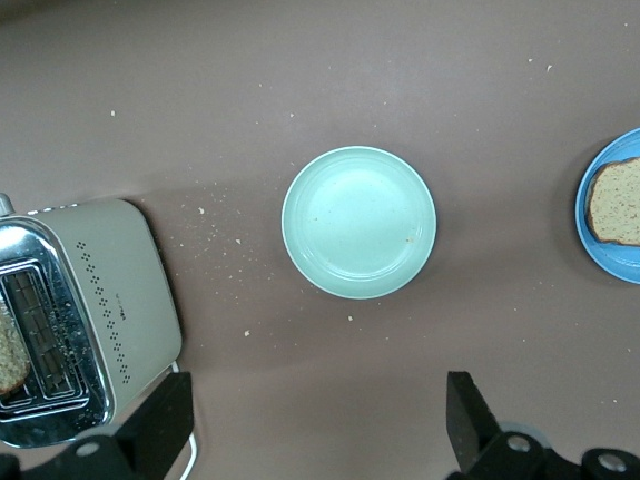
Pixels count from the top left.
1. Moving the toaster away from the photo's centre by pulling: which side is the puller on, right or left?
left
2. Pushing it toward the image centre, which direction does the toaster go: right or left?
right
